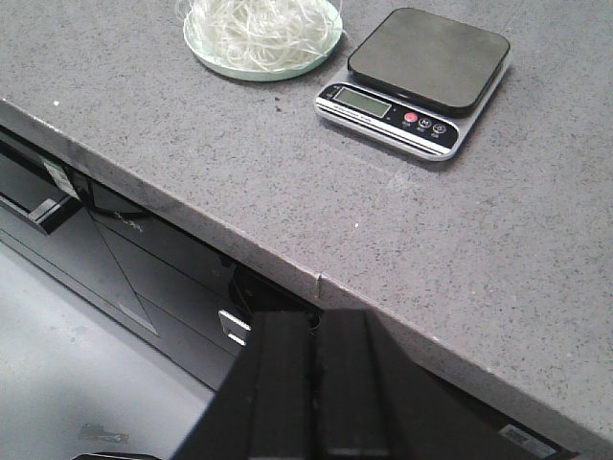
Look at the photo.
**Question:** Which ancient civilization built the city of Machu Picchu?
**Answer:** The Inca

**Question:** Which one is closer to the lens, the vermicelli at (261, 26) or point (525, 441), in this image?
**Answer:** Point (525, 441).

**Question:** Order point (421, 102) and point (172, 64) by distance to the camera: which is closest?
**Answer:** Point (421, 102).

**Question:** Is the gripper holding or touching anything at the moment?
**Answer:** Nothing that can be seen

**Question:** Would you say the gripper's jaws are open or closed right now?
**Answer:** The dark jaws at the bottom of the view look closed, or very nearly so.

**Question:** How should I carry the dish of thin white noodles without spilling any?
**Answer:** Hold it by the rim and keep it level so the loose strands don't slide off.

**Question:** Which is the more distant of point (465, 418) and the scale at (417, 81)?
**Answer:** The scale at (417, 81).

